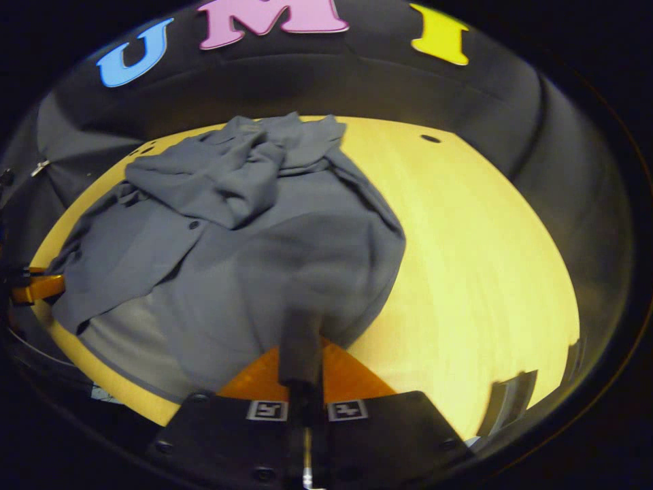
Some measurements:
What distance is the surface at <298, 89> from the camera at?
About 0.445 meters.

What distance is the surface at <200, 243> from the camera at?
About 0.193 meters.

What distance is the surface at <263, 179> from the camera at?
About 0.210 meters.

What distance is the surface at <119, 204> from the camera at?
About 0.250 meters.

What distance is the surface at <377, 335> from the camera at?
About 0.148 meters.

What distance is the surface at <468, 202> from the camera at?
About 0.272 meters.

